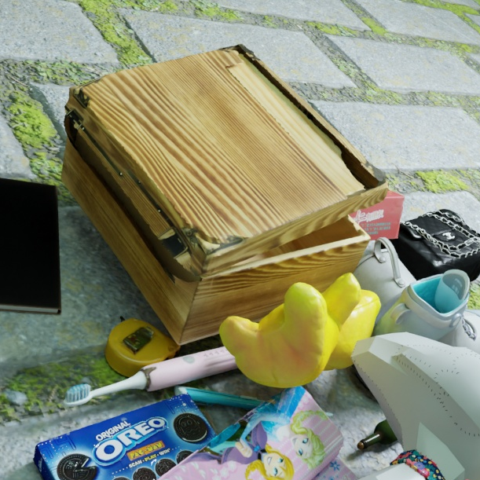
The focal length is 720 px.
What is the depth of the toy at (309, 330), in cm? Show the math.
Endpoints: (238, 368), (378, 296)
True size ≈ 15.7 cm
Apparent size = √((378 − 238)² + (368 − 296)²) = 157 px
Distance = focal length × true size ÷ apparent size = 720 × 15.7 ÷ 157 = 72.0 cm
